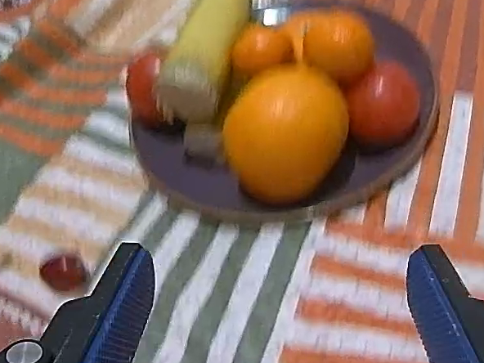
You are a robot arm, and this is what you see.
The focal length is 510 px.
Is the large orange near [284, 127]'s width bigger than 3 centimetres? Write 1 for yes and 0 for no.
1
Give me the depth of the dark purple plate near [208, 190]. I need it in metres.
0.279
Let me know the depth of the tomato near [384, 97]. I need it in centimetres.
26.1
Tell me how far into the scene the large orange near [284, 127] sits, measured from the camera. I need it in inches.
9.2
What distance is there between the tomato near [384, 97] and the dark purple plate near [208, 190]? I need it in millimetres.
109
